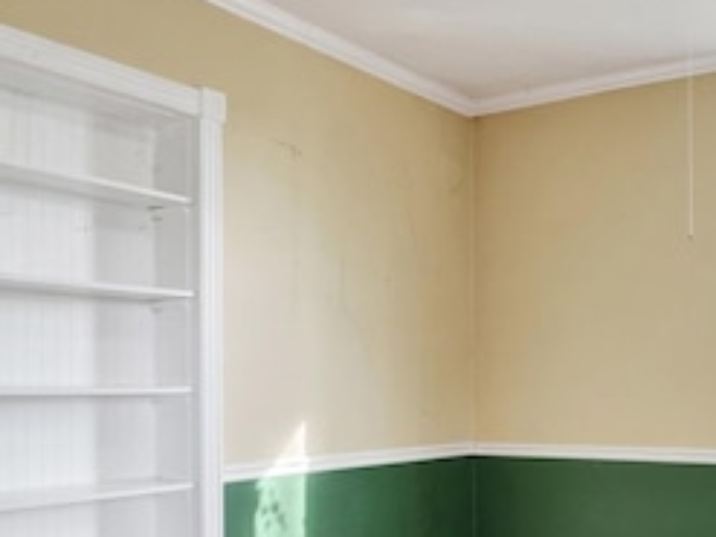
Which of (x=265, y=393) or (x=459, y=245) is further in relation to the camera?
(x=459, y=245)

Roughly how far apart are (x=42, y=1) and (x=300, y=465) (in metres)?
1.95

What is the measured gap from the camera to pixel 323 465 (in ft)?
13.2

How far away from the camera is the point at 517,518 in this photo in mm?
4632

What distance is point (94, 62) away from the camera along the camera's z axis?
134 inches

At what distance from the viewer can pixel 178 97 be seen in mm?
3637

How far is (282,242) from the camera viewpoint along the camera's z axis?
13.0 feet

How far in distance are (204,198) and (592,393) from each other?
2.12 metres

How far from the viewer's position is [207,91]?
3.73 meters

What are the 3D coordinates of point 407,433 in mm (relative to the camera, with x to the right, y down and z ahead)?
(254, 838, 4488)

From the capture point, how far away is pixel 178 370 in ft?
11.8

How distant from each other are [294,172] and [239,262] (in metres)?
0.51

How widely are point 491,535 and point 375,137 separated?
2176mm

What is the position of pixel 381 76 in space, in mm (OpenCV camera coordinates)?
(144, -902, 4513)

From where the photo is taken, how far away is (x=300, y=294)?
403cm

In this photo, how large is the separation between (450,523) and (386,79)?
2293 millimetres

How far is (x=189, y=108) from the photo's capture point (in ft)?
12.0

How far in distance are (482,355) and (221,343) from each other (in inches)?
69.2

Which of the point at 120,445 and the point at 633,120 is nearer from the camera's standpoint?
the point at 120,445

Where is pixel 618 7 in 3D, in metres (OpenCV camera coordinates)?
(1.08, -1.07, 3.69)
